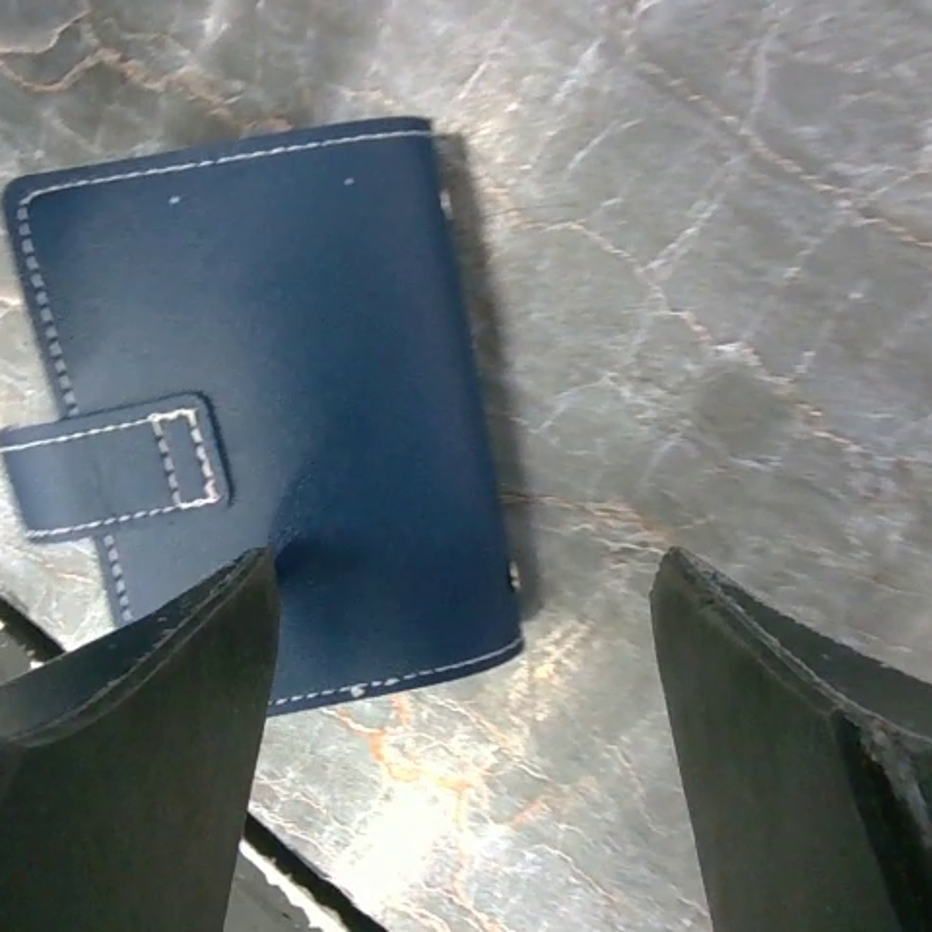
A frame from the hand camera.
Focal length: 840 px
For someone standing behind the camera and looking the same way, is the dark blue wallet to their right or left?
Left

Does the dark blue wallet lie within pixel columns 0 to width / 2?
Yes

